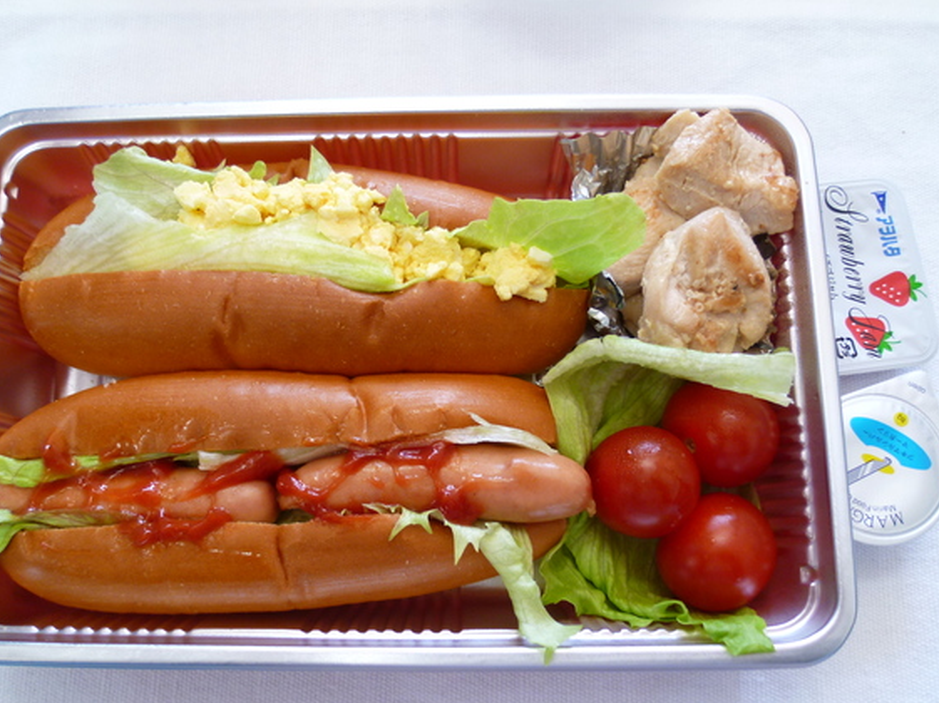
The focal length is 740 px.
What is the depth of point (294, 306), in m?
0.189
